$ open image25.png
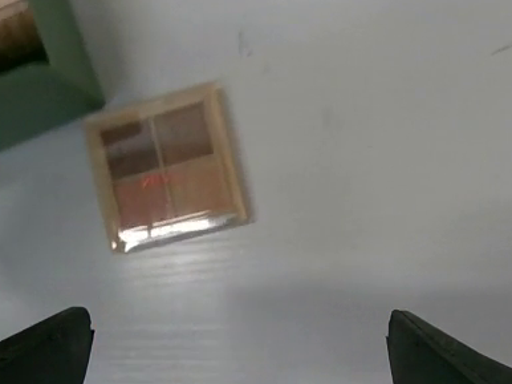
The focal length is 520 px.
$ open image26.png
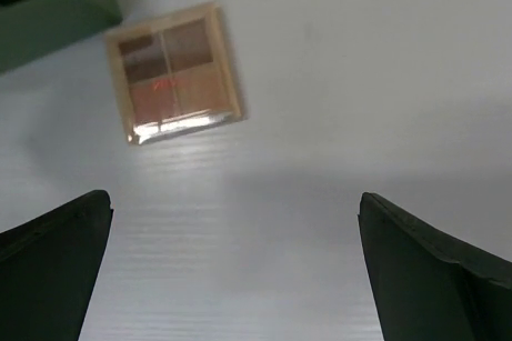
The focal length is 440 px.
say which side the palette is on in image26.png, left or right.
left

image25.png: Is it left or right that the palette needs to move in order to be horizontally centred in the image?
right

